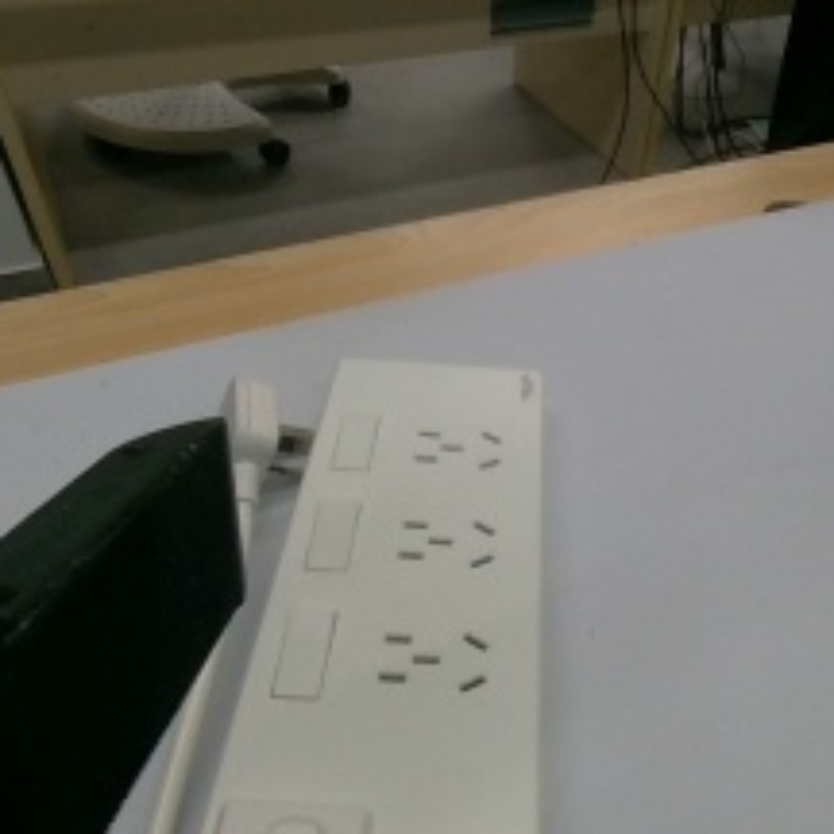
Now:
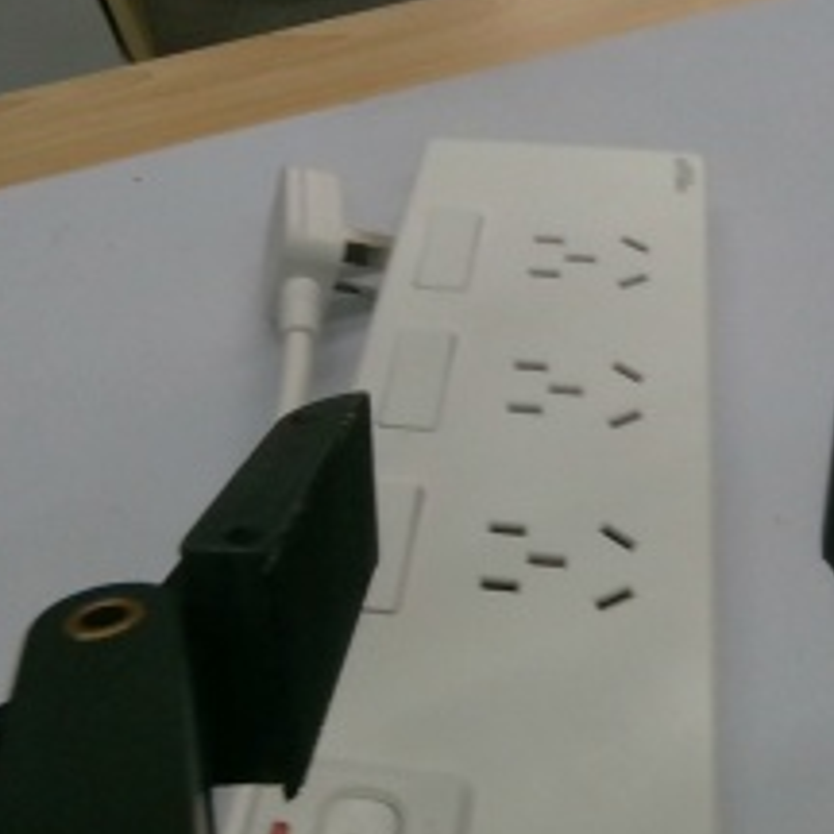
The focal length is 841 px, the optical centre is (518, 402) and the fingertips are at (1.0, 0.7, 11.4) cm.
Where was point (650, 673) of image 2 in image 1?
[496, 734]
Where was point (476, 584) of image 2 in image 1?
[375, 677]
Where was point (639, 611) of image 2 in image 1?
[489, 693]
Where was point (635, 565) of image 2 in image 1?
[487, 662]
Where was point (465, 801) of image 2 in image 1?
[368, 823]
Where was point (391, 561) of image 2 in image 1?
[315, 664]
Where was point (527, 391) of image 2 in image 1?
[412, 543]
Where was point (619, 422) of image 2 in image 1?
[477, 564]
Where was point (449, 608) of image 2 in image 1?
[356, 694]
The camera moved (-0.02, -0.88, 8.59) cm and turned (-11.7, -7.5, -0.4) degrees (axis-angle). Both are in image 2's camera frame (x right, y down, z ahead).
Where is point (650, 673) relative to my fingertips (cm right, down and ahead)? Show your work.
Match in image 1: (496, 734)
Lens distortion: small
Corrected for the turn = (496, 734) rotated by (11.7, 7.5, 0.4) degrees = (603, 549)
Parallax in y = 549 - 673 = -124 px
Pixels from centre = 549 - 402 = 147 px
Depth = (focal length · move down - pixels from centre · move ahead) / parallax = (841 · (-0.88) - 147 · 8.59) / (-124) = (-740.08 - 1262.73) / (-124) = -2002.81 / (-124) = 16.2 cm
Right of the camera = (x - centre x) · depth / focal length = (650 - 518) · 16.2 / 841 = 2.5 cm
Down from the camera = (y - centre y) · depth / focal length = (673 - 402) · 16.2 / 841 = 5.2 cm
Offset = (right, down, depth) - fingertips = (2.5, 5.2, 16.2) - (1.0, 0.7, 11.4) = (1.5, 4.5, 4.8) cm
Would closing now pinch that exact spot? no
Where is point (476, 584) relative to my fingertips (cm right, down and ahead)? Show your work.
Match in image 1: (375, 677)
Lens distortion: small
Corrected for the turn = (375, 677) rotated by (11.7, 7.5, 0.4) degrees = (489, 493)
Parallax in y = 493 - 584 = -91 px
Pixels from centre = 493 - 402 = 91 px
Depth = (focal length · move down - pixels from centre · move ahead) / parallax = (841 · (-0.88) - 91 · 8.59) / (-91) = (-740.08 - 781.69) / (-91) = -1521.77 / (-91) = 16.7 cm
Right of the camera = (x - centre x) · depth / focal length = (476 - 518) · 16.7 / 841 = -0.8 cm
Down from the camera = (y - centre y) · depth / focal length = (584 - 402) · 16.7 / 841 = 3.6 cm
Offset = (right, down, depth) - fingertips = (-0.8, 3.6, 16.7) - (1.0, 0.7, 11.4) = (-1.8, 2.9, 5.3) cm
Would closing now pinch that exact spot? no
